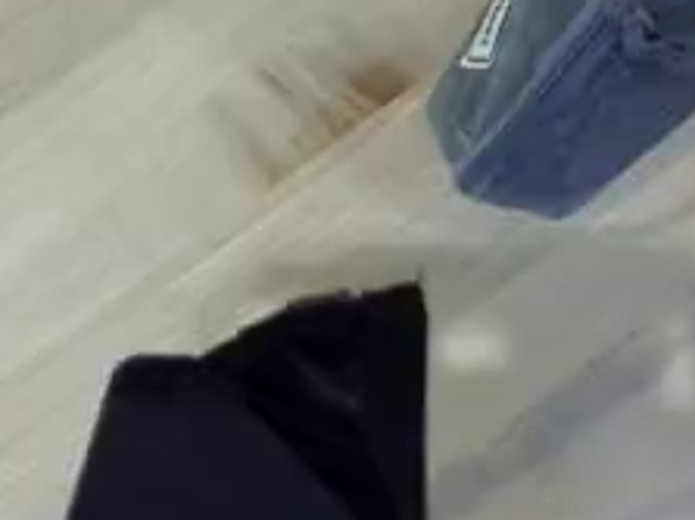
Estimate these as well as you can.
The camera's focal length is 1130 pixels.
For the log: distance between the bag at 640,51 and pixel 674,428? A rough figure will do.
6 in
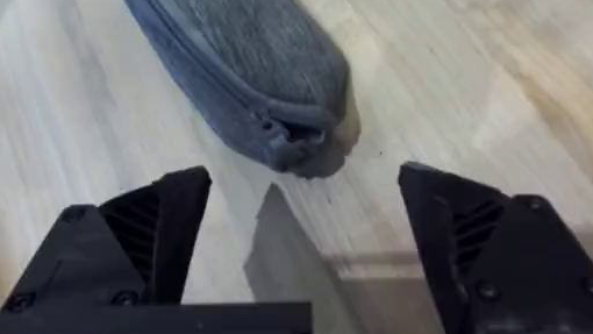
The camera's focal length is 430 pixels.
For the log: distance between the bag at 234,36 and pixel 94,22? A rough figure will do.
8 in
